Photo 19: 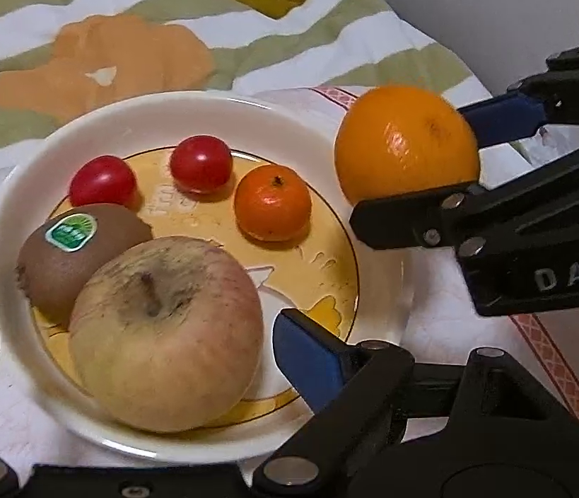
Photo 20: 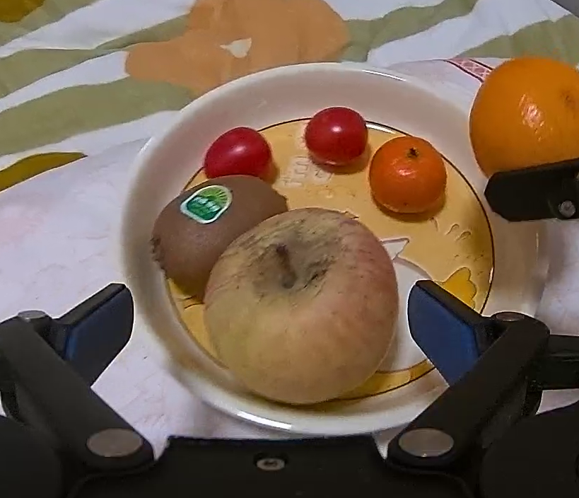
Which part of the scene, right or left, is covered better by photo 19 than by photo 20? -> Right
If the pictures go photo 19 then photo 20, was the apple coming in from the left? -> Yes
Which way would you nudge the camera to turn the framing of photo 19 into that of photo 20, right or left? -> Left
